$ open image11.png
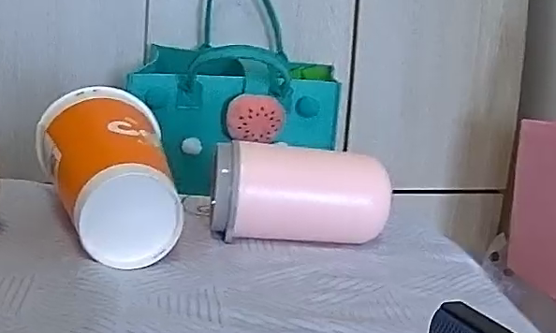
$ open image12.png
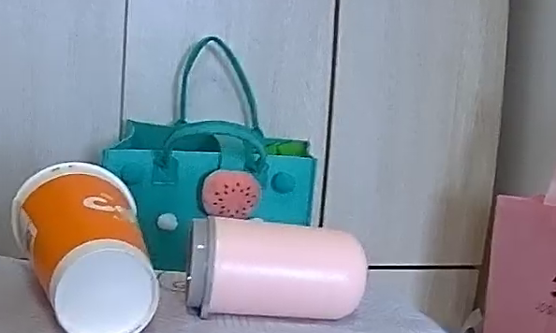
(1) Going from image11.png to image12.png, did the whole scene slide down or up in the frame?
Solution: down
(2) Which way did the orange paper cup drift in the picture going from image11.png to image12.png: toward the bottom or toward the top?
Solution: toward the bottom
